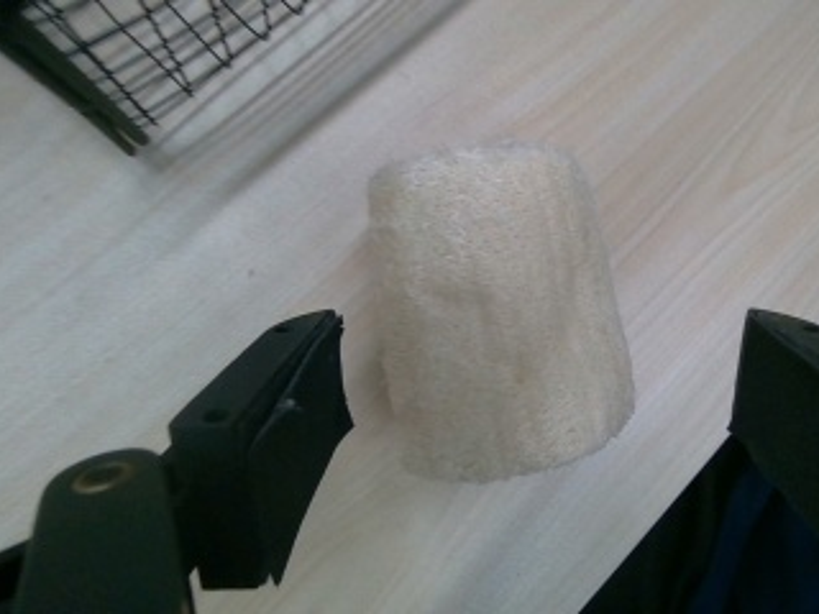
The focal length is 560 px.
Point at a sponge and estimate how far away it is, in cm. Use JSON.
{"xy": [495, 318], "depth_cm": 12.6}
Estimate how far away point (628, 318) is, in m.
0.203
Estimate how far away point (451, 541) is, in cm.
18.4
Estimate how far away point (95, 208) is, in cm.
15.2
